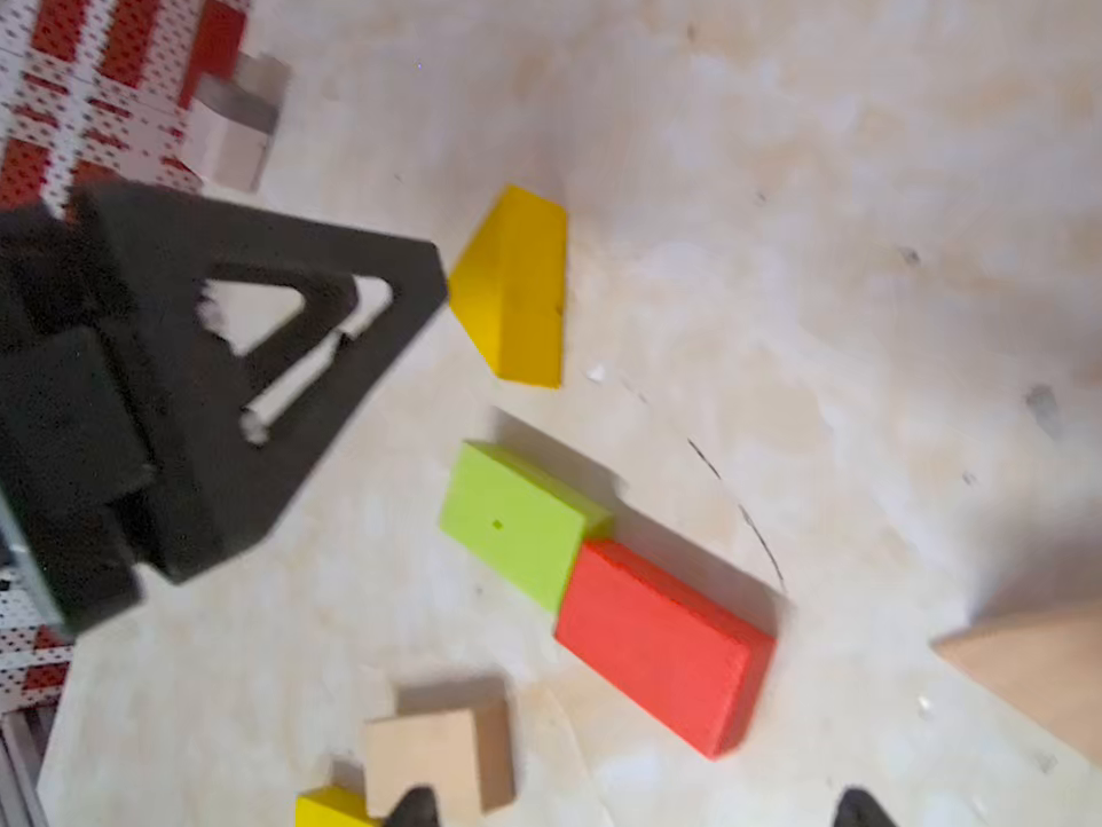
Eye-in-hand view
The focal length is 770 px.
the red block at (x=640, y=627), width 3.2cm
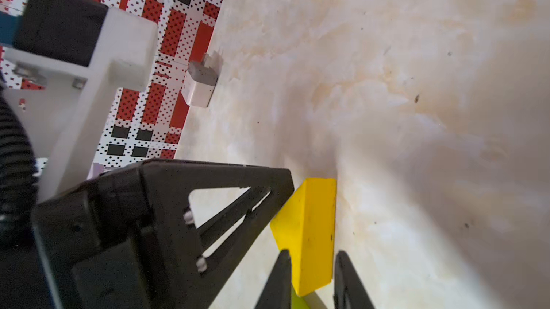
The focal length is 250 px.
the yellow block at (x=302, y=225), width 3.7cm
